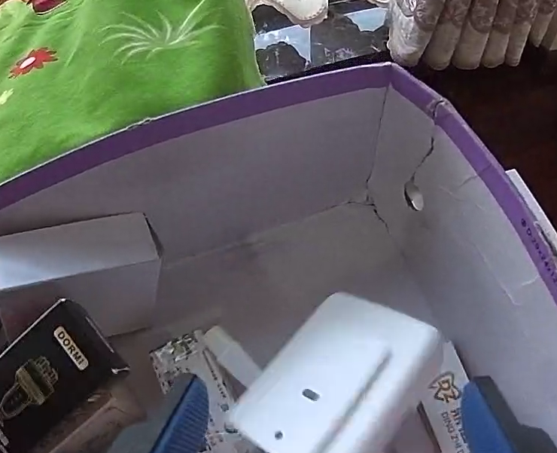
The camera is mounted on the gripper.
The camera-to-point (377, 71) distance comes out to 8.3 inches.
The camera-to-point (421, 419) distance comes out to 9.2 inches.
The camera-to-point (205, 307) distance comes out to 10.9 inches.
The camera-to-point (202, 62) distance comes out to 9.2 inches.
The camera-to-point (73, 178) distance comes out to 8.1 inches.
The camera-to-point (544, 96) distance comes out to 41.6 inches.
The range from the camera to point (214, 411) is 8.7 inches.
